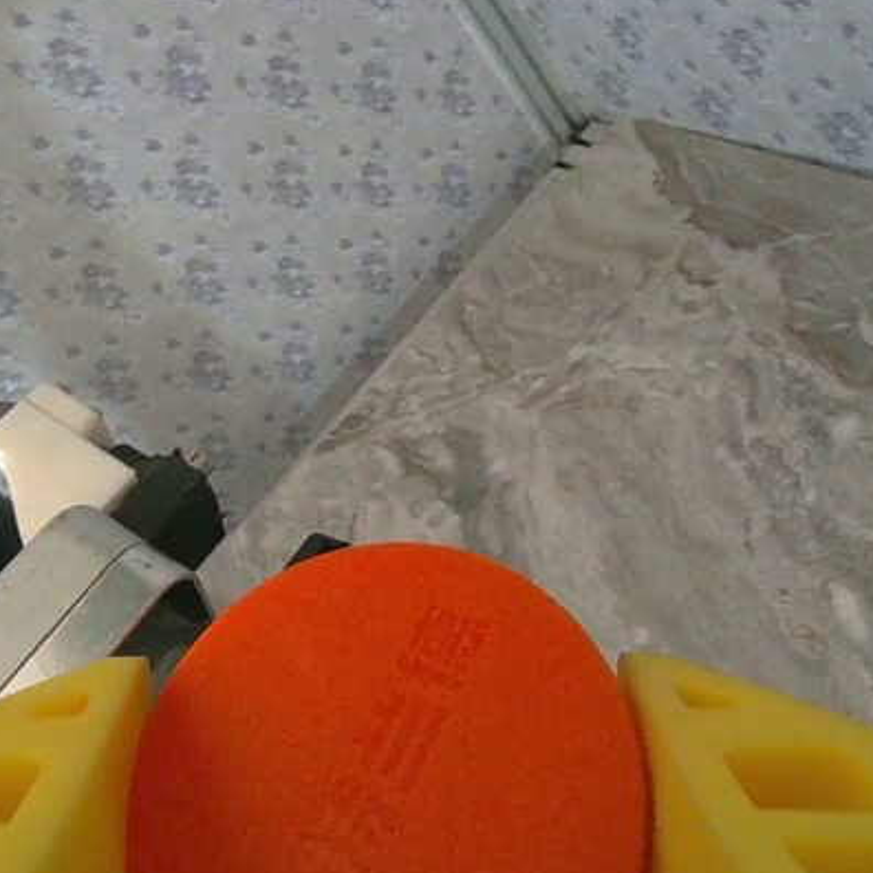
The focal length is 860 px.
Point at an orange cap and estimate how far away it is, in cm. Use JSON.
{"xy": [397, 728], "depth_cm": 8.0}
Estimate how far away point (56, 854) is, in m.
0.062
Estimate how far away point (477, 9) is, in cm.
77.3
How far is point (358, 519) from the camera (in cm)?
71.2
